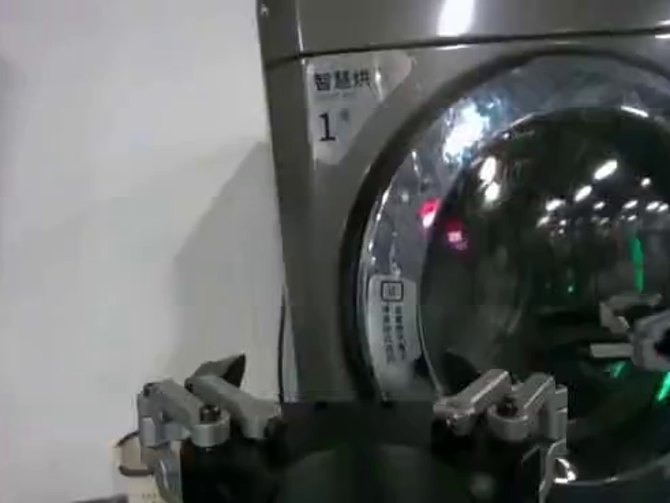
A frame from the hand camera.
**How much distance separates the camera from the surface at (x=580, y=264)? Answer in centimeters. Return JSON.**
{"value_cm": 57.1}

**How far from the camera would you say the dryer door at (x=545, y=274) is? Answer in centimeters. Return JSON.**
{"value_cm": 57.8}

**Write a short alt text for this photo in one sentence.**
A robot gripper in front of a dark grey front-loading laundry machine beside a white wall.

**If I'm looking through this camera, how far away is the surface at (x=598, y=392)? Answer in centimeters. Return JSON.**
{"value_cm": 56.0}

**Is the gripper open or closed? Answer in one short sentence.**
The gripper is open, with a wide gap between its two fingers.

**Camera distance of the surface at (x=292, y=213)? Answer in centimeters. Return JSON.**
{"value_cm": 52.7}

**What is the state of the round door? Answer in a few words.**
It looks shut.

